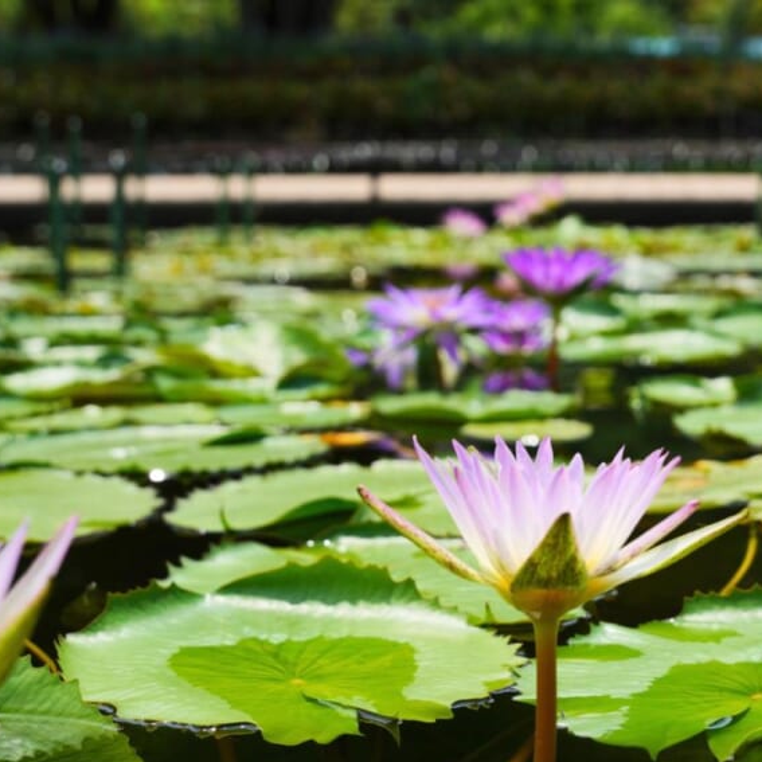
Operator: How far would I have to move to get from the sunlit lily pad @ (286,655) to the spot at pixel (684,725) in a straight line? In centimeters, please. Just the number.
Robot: 20.3
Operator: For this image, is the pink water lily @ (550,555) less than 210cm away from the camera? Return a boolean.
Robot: True
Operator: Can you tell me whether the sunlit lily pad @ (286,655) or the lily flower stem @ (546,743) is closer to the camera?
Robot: lily flower stem
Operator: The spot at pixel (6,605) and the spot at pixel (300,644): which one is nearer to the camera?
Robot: spot at pixel (6,605)
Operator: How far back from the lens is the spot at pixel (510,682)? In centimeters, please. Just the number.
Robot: 106.8
